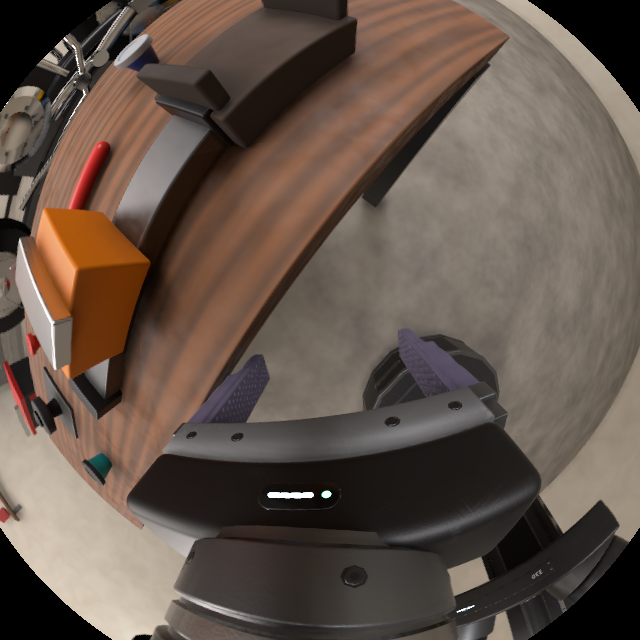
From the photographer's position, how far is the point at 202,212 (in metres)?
0.113

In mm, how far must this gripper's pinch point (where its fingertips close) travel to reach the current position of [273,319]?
807

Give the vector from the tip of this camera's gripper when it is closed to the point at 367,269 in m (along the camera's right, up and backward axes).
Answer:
(0.180, 0.231, -0.705)

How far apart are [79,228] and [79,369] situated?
76mm

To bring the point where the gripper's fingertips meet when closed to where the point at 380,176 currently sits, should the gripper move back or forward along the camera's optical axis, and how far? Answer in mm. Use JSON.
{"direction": "forward", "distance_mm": 360}

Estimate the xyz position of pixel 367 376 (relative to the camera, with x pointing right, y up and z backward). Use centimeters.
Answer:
(21.4, -25.5, -100.0)

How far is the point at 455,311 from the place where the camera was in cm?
90.2

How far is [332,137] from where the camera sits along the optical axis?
0.325 ft

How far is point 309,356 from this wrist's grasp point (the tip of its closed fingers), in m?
0.822

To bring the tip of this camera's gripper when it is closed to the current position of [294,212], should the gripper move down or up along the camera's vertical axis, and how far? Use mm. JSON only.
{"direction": "up", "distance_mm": 86}

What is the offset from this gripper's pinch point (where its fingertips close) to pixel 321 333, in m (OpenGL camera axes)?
(-0.003, -0.027, -0.781)

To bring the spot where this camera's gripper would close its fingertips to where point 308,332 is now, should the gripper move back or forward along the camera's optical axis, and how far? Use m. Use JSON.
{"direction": "forward", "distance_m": 0.784}

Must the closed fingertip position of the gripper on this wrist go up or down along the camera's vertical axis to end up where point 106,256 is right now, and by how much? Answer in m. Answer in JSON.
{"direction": "up", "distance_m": 0.059}

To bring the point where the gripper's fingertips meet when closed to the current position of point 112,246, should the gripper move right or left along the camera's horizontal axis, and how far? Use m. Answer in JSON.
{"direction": "left", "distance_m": 0.116}

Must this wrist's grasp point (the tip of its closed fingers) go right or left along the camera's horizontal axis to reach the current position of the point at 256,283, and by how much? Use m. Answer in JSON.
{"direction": "left", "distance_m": 0.044}

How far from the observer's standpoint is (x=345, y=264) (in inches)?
35.01

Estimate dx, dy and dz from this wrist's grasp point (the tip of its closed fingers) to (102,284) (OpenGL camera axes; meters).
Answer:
(-0.109, 0.046, 0.112)

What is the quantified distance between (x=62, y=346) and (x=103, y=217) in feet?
0.291

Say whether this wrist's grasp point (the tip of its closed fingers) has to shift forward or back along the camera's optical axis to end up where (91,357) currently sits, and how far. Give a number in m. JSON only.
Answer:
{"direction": "back", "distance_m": 0.100}

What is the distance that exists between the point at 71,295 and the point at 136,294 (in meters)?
0.047
